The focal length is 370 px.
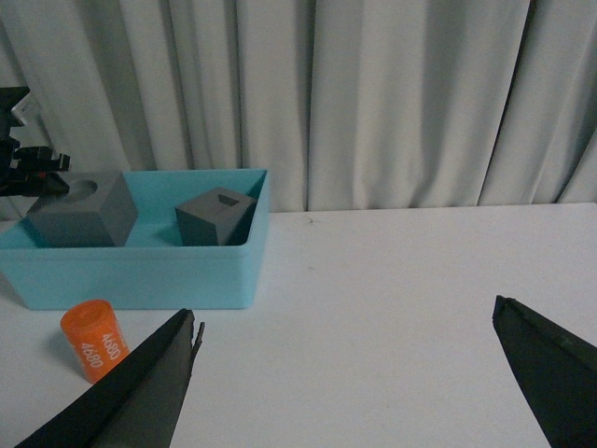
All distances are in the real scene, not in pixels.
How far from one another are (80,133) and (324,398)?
1.820 ft

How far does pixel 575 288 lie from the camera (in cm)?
50.5

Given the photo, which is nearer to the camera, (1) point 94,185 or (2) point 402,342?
(2) point 402,342

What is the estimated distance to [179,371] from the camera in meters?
0.089

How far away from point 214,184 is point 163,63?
199mm

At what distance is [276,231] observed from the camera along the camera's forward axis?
25.53 inches

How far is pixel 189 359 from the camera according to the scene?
0.097 metres

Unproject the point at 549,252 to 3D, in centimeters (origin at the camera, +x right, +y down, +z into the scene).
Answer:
(39.2, 3.8, 57.6)

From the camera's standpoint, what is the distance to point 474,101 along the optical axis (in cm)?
58.1

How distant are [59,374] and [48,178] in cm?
23.2

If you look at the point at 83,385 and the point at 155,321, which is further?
the point at 155,321

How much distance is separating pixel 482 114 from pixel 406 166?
0.475ft

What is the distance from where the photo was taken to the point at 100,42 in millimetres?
552

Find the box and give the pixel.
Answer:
[131,275]

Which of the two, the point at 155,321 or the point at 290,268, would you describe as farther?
the point at 290,268

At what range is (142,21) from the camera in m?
0.509

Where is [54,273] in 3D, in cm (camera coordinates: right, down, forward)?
(-29.9, 5.6, 44.9)

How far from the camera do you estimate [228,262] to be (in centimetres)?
43.2
